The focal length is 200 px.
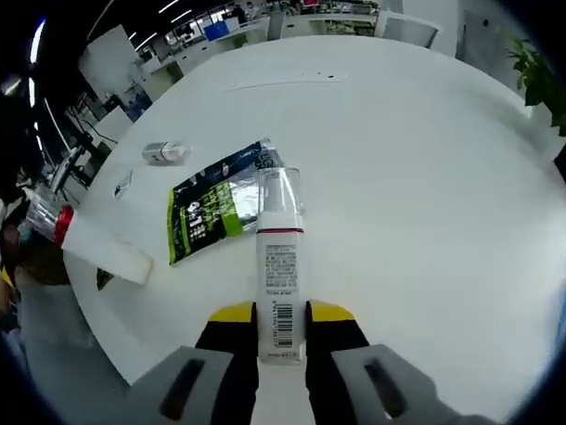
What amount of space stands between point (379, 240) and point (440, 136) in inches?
7.33

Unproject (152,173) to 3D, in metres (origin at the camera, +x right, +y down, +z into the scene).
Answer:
(-0.229, -0.069, 0.284)

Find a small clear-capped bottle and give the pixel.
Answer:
(165,153)

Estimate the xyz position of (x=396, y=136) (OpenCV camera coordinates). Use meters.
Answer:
(0.140, -0.094, 0.199)

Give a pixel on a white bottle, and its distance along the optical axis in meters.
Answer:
[280,273], 0.100 meters

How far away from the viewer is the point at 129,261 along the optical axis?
0.156 metres

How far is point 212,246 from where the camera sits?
0.183 m

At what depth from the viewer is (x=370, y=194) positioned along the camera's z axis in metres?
0.171

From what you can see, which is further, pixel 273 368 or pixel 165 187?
pixel 165 187

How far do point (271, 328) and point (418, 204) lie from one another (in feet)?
0.536

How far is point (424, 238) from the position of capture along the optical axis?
0.451ft

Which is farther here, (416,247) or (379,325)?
(416,247)

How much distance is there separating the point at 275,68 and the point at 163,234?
45.0 cm

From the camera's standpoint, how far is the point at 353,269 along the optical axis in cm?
14.3

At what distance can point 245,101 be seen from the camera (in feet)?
1.046

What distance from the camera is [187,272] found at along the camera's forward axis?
175 mm

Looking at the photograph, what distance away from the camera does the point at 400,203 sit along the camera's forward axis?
0.522 ft

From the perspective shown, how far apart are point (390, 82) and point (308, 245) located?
351 mm

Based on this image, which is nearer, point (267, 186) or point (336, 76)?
point (267, 186)
